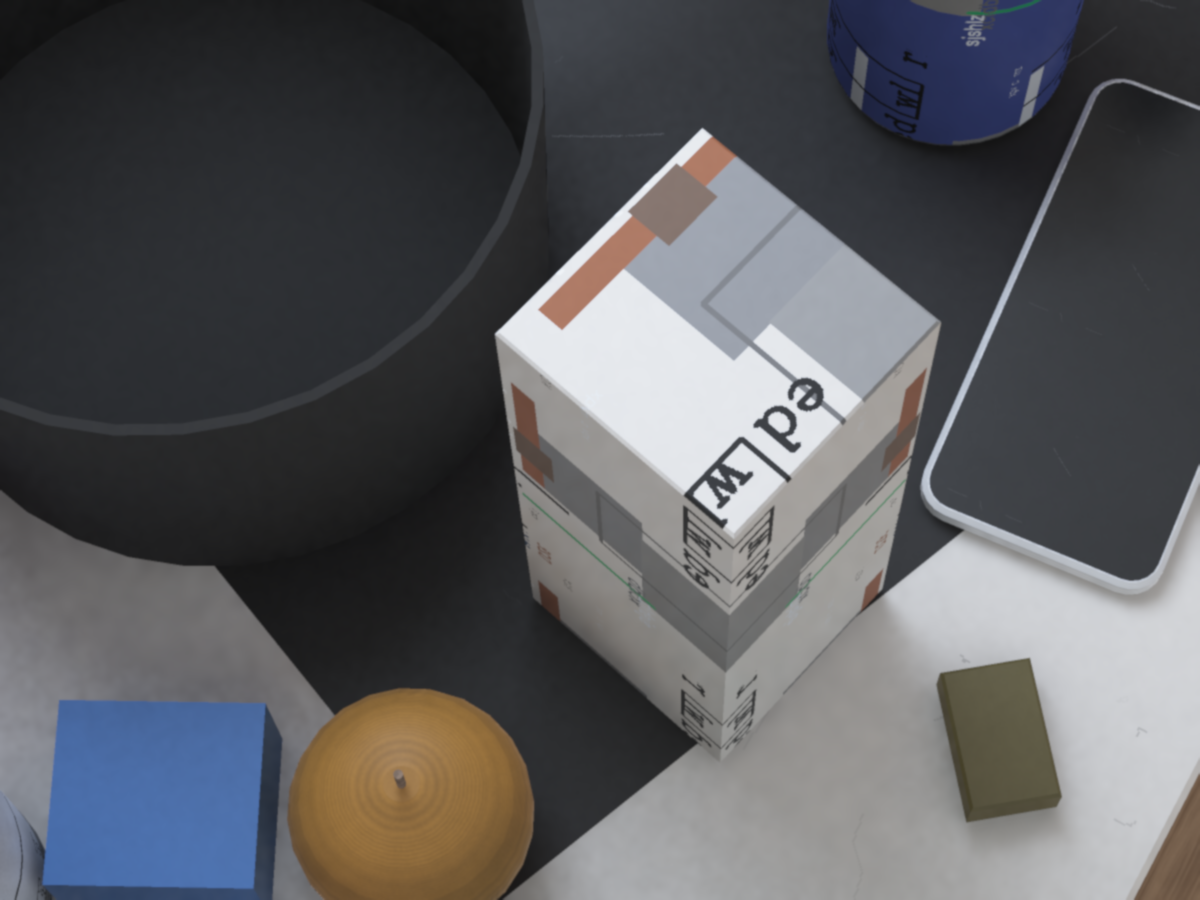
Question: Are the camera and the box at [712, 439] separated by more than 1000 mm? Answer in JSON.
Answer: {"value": false}

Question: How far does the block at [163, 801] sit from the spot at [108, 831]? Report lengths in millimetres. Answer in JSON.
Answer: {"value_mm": 16}

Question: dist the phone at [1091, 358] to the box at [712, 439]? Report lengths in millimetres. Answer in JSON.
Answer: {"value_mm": 241}

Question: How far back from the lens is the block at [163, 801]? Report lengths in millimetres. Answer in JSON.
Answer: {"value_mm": 789}

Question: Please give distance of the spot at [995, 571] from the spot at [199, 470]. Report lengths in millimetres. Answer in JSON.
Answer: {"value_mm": 233}

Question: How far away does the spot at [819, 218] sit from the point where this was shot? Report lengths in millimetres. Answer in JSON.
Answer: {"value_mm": 885}

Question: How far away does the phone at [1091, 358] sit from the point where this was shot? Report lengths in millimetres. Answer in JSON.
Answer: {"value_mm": 858}

